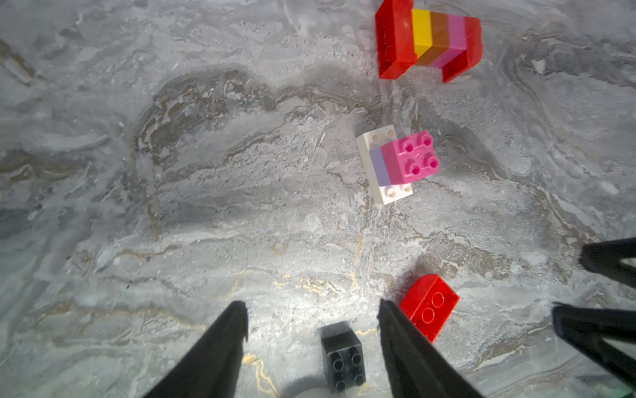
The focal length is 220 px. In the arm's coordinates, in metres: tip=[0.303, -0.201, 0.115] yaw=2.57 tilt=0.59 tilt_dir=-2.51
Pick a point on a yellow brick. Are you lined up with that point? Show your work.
Yellow brick: at (422, 35)
Going straight down, the gripper lands at: (285, 258)
Gap right in the picture: about 0.119 m
Gap up in the picture: about 0.190 m
Picture right, in the arm's axes = (cos(yaw), sin(yaw)) = (cos(2.57), sin(2.57)) = (-0.841, 0.541)
Picture up, in the arm's axes = (-sin(yaw), cos(yaw)) = (-0.541, -0.841)
Move = gap right * picture right + gap up * picture up = 0.119 * (-0.841, 0.541) + 0.190 * (-0.541, -0.841) = (-0.203, -0.095) m
New position = tip + move = (0.303, -0.201) + (-0.203, -0.095) = (0.100, -0.296) m
Distance to move = sqrt((-0.203)^2 + (-0.095)^2) = 0.224 m
Lined up (within 0.02 m)? 0.224 >= 0.02, so no
